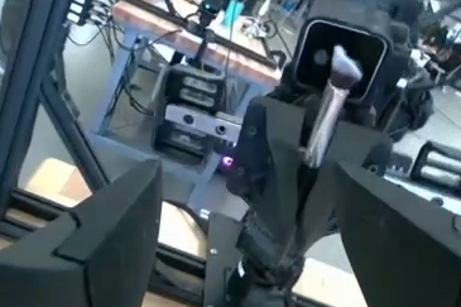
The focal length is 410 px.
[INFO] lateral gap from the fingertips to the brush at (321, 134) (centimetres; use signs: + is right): 3.4
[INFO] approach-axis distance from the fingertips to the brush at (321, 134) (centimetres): 6.0
